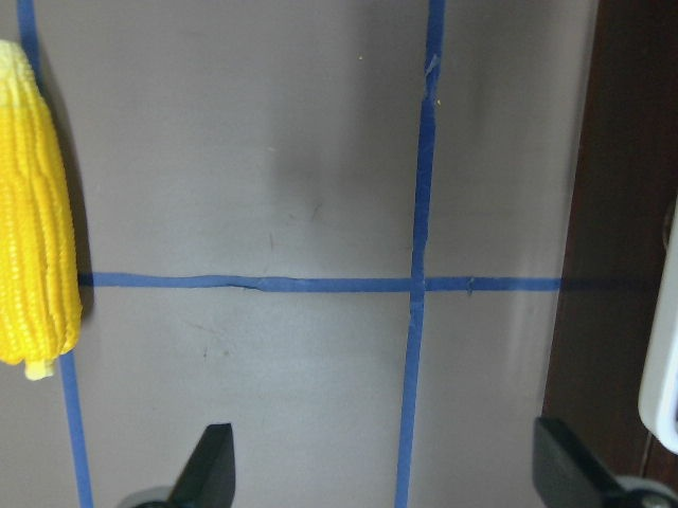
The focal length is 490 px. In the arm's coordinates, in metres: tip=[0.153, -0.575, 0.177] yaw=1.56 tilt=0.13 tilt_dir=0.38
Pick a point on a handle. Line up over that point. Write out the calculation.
Handle: pixel (658, 402)
Spot straight below the gripper: (348, 278)
Gap right in the picture ≈ 0.113 m
Gap up in the picture ≈ -0.011 m
Picture right, in the arm's axes = (cos(yaw), sin(yaw)) = (cos(1.56), sin(1.56)) = (0.011, 1.000)
Picture up, in the arm's axes = (-sin(yaw), cos(yaw)) = (-1.000, 0.011)
Move = gap right * picture right + gap up * picture up = 0.113 * (0.011, 1.000) + (-0.011) * (-1.000, 0.011) = (0.012, 0.113) m
New position = tip + move = (0.153, -0.575) + (0.012, 0.113) = (0.165, -0.462) m
Distance to move = sqrt(0.012^2 + 0.113^2) = 0.114 m
Lined up before the move (within 0.02 m)? 0.114 >= 0.02, so no
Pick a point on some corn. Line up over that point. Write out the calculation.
Corn: pixel (40, 307)
Spot straight below the gripper: (348, 278)
Gap right in the picture ≈ -0.181 m
Gap up in the picture ≈ 0.002 m
Picture right, in the arm's axes = (cos(yaw), sin(yaw)) = (cos(1.56), sin(1.56)) = (0.011, 1.000)
Picture up, in the arm's axes = (-sin(yaw), cos(yaw)) = (-1.000, 0.011)
Move = gap right * picture right + gap up * picture up = -0.181 * (0.011, 1.000) + 0.002 * (-1.000, 0.011) = (-0.004, -0.181) m
New position = tip + move = (0.153, -0.575) + (-0.004, -0.181) = (0.149, -0.756) m
Distance to move = sqrt((-0.004)^2 + (-0.181)^2) = 0.181 m
Lined up before the move (within 0.02 m)? 0.181 >= 0.02, so no
